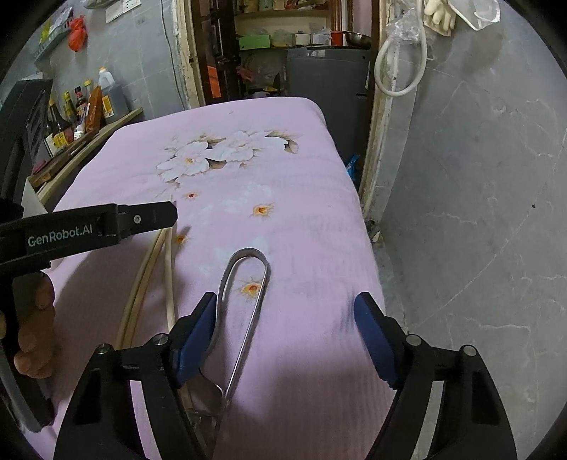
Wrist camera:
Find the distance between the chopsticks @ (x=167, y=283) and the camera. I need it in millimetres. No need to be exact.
128

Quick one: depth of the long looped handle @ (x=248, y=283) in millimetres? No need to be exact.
127

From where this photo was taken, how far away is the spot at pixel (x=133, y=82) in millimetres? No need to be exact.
514

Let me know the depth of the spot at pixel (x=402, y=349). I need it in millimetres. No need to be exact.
68

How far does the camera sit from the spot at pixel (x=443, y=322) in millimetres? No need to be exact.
527

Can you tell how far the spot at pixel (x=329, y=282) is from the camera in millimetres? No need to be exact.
128

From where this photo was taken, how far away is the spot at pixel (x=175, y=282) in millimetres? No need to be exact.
129

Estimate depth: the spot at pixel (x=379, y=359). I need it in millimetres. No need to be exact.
76

